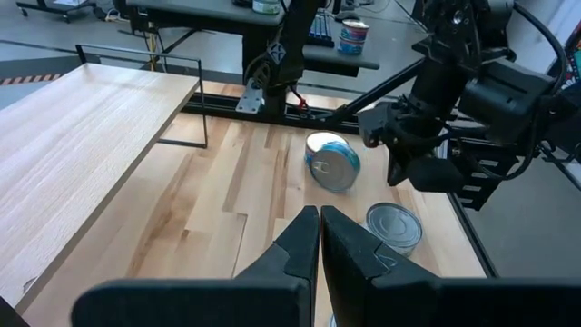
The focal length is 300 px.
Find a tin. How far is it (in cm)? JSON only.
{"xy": [392, 222], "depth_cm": 44.9}
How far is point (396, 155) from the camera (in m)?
0.416
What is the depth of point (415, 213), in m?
0.515
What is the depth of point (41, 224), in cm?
24.7
